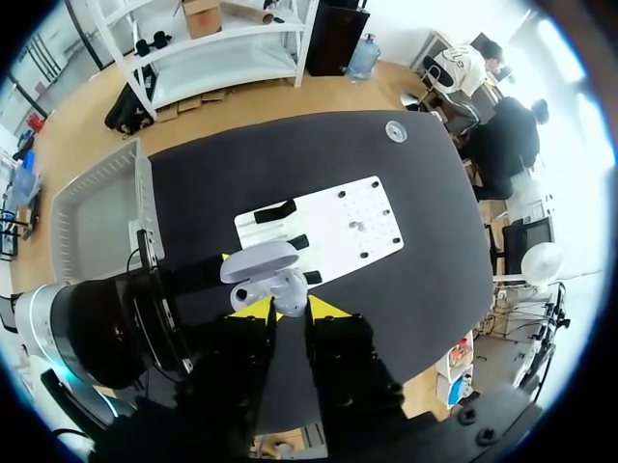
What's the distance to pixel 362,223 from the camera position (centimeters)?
34.2 centimeters.
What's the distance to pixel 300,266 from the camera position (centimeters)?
34.4 centimeters.
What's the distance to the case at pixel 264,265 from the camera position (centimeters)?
11.7 centimeters.
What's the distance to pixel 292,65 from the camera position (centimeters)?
118.1 centimeters.
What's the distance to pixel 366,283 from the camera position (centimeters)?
35.9 centimeters.
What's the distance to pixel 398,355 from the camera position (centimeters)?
34.0 centimeters.
